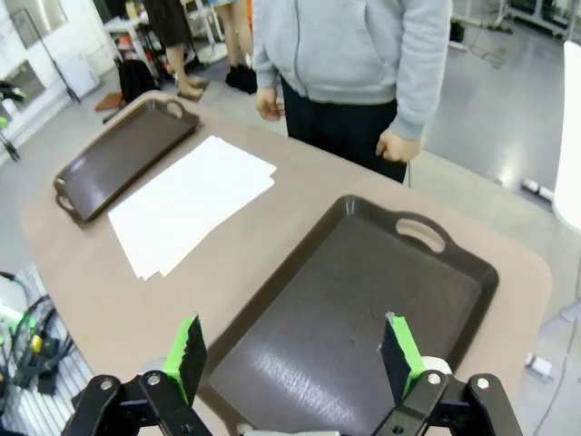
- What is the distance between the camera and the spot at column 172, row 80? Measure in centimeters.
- Close to 290.9cm.
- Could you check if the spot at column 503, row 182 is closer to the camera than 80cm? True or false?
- false
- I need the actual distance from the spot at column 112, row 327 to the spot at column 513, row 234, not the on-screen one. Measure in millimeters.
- Best guess: 1736mm.
